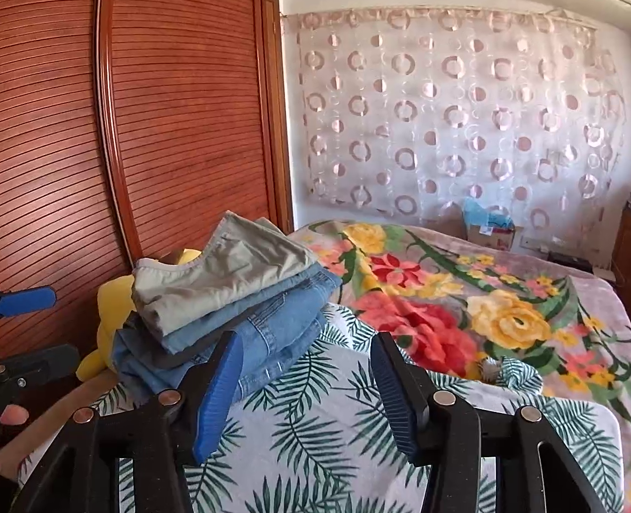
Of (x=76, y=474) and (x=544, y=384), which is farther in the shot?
(x=544, y=384)

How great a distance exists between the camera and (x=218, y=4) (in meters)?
0.84

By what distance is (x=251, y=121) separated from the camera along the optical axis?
3.841 ft

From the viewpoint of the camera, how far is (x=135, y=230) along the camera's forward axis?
823mm

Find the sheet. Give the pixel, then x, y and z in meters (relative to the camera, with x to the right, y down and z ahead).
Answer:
(334,469), at (0.019, 0.187, 0.229)

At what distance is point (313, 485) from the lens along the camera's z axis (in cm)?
21.4

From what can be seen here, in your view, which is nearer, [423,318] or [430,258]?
[423,318]

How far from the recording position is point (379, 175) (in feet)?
6.45

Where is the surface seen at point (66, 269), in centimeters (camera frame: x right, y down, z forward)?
(-65.9, 2.9, 63.7)

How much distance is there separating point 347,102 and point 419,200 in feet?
2.58

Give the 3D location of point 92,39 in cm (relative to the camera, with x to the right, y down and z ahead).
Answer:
(-57.6, -58.3, 51.3)

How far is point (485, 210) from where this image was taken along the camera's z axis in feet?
5.39

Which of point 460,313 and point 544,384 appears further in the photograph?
point 460,313

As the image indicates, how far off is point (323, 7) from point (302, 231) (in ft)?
5.43

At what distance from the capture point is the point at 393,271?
1.05 metres

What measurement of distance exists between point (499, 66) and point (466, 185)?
0.77 m

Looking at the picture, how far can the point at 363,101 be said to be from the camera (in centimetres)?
181.7

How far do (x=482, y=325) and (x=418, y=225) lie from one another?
124.6cm
